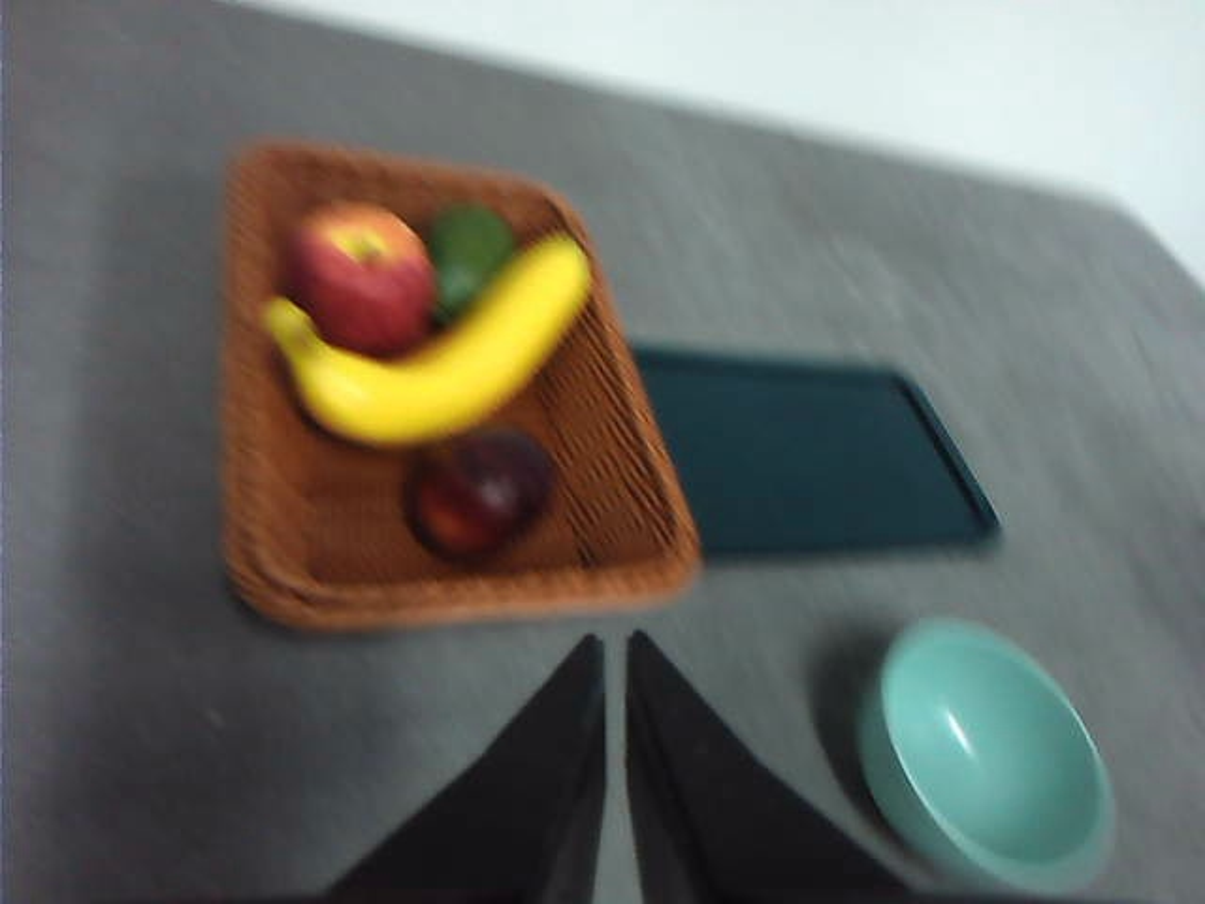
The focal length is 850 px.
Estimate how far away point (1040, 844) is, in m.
0.39
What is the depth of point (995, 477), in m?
0.62
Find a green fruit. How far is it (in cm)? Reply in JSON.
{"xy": [473, 247], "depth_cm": 45.9}
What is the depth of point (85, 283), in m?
0.43
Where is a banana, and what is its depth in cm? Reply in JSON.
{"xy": [445, 356], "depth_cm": 41.7}
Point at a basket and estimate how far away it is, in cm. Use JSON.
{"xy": [283, 567], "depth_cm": 31.1}
